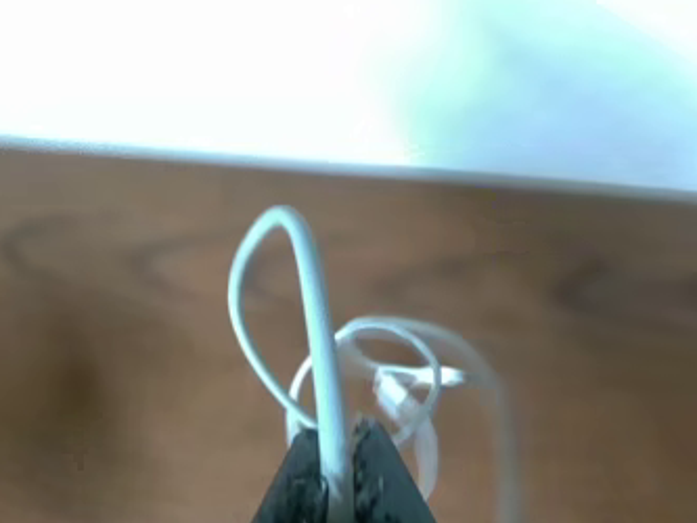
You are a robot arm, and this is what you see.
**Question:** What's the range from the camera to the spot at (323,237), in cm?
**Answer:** 54.2 cm

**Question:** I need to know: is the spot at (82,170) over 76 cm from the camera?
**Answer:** No

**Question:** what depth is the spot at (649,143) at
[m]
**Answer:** 0.505 m

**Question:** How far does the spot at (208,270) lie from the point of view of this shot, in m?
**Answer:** 0.532 m

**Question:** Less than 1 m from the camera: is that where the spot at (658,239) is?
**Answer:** Yes

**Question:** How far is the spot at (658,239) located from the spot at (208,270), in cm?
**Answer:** 35.0 cm

